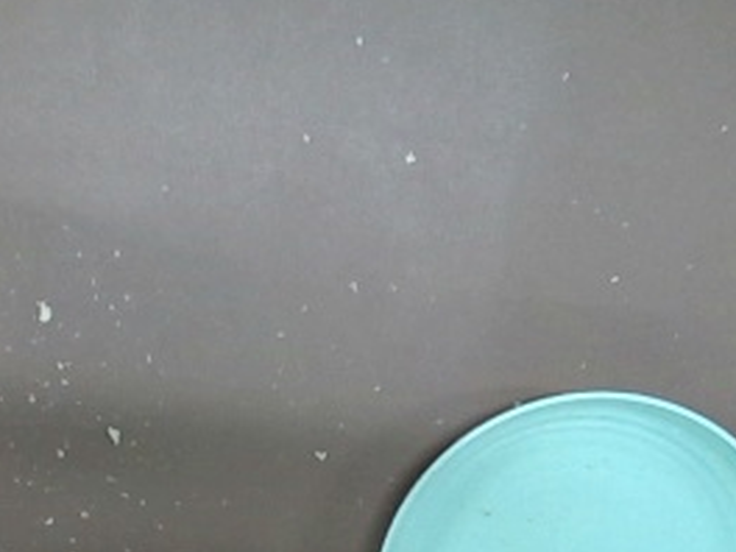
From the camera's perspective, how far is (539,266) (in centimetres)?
51.6

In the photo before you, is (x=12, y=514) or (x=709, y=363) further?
(x=709, y=363)

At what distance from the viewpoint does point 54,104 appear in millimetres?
489

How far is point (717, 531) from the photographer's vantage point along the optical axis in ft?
1.704

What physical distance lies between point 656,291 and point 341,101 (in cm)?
16.9

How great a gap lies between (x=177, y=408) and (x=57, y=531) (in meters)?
0.084

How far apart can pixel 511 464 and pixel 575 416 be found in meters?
0.036

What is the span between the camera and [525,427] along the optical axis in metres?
0.507

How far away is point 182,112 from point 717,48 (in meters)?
0.240

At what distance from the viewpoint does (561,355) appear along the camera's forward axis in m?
0.519

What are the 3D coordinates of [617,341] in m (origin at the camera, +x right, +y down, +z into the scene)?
(0.114, 0.032, 0.521)

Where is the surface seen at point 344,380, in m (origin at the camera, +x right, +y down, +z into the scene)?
(-0.012, 0.050, 0.508)

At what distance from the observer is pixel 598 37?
1.693 ft

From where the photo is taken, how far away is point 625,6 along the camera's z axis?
517 mm

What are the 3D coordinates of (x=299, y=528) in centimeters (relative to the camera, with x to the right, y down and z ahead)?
(-3.2, 12.1, 50.7)

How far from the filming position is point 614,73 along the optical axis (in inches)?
20.37

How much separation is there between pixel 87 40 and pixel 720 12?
0.281 meters

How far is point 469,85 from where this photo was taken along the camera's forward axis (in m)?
0.510

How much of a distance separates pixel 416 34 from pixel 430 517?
0.218 meters

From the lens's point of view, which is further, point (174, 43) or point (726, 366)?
point (726, 366)
